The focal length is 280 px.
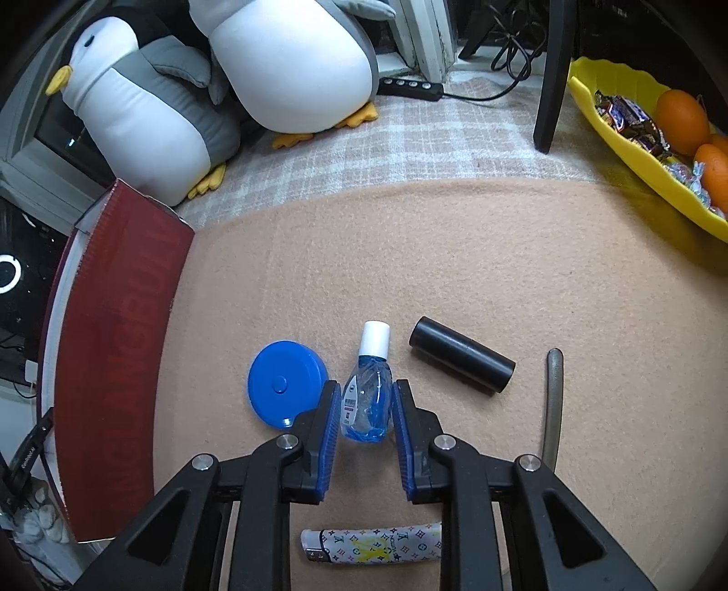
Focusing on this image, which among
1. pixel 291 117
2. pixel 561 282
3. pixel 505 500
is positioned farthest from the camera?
pixel 291 117

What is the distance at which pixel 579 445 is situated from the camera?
0.337 feet

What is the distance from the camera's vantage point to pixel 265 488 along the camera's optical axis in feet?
0.191

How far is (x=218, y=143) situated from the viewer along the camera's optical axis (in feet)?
0.716

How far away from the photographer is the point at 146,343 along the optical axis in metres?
0.186

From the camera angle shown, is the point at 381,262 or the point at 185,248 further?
the point at 185,248

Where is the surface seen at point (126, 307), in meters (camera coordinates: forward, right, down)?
(0.166, -0.193, -0.006)

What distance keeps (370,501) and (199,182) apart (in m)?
0.337

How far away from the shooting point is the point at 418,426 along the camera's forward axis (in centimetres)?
8.7

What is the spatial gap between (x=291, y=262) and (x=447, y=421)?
0.138 meters

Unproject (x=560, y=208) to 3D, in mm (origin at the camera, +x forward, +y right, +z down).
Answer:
(138, 125, -68)

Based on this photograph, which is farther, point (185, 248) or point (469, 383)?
point (185, 248)

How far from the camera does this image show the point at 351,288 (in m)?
0.165

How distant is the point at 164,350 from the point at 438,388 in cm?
22.9

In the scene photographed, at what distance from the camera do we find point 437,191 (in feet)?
0.544

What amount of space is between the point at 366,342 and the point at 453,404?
2.13 inches

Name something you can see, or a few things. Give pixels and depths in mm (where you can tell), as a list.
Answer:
- yellow fruit bowl [637,155]
- blue dropper bottle [366,393]: 117 mm
- spoon [554,400]: 113 mm
- tan mat [455,255]: 151 mm
- patterned lighter [373,546]: 110 mm
- blue disc [287,382]: 145 mm

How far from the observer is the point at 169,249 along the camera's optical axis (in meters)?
0.203
